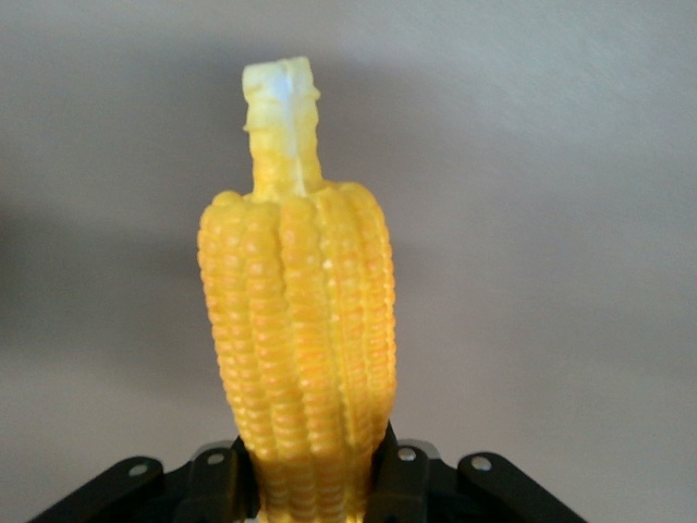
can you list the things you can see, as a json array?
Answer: ["yellow corn cob", "black gripper fingers", "plain grey background"]
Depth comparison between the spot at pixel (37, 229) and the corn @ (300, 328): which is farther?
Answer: The spot at pixel (37, 229).
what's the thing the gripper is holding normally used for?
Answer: it's normally used as food, though this one might just be a toy version.
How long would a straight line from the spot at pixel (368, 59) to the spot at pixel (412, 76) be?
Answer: 2.5cm.
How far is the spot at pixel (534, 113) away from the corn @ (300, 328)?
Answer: 19.2cm.
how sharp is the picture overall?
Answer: it's a bit soft and grainy, and the background is smooth and blurry.
